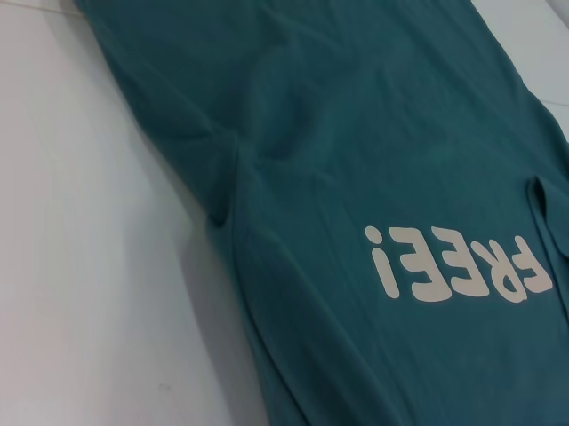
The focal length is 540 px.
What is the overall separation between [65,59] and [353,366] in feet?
0.740

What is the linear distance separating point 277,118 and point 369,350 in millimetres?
165

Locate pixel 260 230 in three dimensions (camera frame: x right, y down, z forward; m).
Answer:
(-0.009, 0.007, 0.287)

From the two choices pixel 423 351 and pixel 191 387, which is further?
pixel 423 351

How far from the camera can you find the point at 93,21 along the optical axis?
32.8 cm

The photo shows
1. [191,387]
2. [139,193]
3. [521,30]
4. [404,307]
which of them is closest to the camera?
[191,387]

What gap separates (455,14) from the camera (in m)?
0.634

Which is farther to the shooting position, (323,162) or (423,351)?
(323,162)

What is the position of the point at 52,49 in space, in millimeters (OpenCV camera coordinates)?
(-126, -93, 304)

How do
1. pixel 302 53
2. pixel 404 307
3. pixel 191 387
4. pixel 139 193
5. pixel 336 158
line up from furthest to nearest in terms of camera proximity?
pixel 302 53, pixel 336 158, pixel 404 307, pixel 139 193, pixel 191 387

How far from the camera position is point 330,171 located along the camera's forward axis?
356mm

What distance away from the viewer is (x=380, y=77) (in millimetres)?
464

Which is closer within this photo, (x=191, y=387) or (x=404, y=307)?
(x=191, y=387)

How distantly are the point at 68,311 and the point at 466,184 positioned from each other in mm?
318

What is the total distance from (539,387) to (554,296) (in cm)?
9.1

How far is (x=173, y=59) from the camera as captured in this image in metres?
0.346

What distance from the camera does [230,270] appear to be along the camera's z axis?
26.8 centimetres

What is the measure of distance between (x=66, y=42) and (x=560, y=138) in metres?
0.473

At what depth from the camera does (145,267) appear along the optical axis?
25.4cm

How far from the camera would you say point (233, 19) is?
0.407 metres

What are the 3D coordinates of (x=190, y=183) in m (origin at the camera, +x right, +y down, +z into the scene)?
(-0.047, -0.018, 0.292)

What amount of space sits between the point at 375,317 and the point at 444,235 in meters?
0.108

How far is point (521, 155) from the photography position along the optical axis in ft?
1.652
